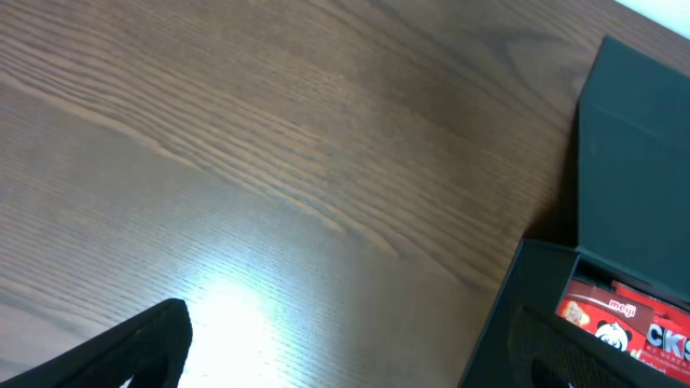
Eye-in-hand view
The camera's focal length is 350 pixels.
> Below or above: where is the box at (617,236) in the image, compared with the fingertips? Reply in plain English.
In the image, the box at (617,236) is above the fingertips.
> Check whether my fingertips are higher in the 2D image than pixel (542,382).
Yes.
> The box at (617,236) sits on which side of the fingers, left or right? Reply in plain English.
To line up with the box at (617,236), the gripper must shift right.
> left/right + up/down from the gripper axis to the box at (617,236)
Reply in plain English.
In the gripper's frame, pointing the fingers straight at the box at (617,236) calls for a shift of 24.2 centimetres to the right and 9.8 centimetres down.
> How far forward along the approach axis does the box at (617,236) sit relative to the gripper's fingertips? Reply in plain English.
The box at (617,236) lies ahead of the gripper tips, along the gripper axis, by 19.2 centimetres.
